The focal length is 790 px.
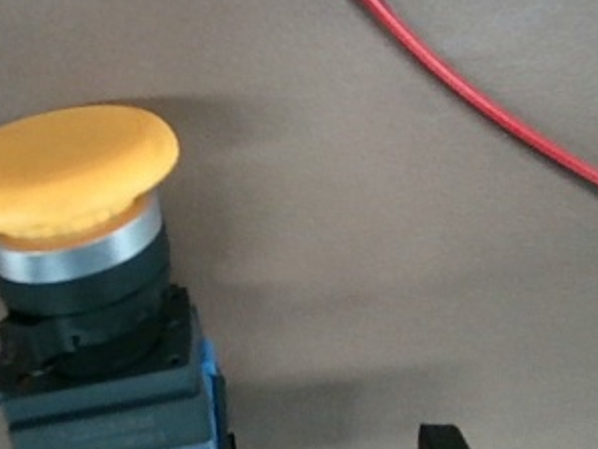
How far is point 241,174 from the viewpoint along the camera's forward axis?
0.479ft

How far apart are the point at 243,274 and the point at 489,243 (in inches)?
1.93

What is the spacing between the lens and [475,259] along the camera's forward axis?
160 mm

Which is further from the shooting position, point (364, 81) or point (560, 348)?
point (560, 348)

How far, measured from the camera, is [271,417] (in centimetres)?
16.8

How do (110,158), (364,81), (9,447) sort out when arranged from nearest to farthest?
(110,158)
(364,81)
(9,447)

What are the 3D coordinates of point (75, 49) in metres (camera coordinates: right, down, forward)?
(-0.039, -0.030, 0.132)

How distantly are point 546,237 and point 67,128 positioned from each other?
95 millimetres

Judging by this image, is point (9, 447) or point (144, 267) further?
point (9, 447)

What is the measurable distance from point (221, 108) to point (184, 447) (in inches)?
2.34

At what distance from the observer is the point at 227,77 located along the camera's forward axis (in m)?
0.138

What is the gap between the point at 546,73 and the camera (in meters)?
0.146

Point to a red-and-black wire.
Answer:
(403, 35)

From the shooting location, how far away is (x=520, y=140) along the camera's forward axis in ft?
0.495

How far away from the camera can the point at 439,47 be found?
0.464ft

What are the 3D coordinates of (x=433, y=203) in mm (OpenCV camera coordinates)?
(26, -4, 154)

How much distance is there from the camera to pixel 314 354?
0.164 metres

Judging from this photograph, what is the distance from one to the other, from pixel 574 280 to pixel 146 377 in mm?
89

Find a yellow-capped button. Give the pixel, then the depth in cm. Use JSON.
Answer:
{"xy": [83, 332], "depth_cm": 12.7}
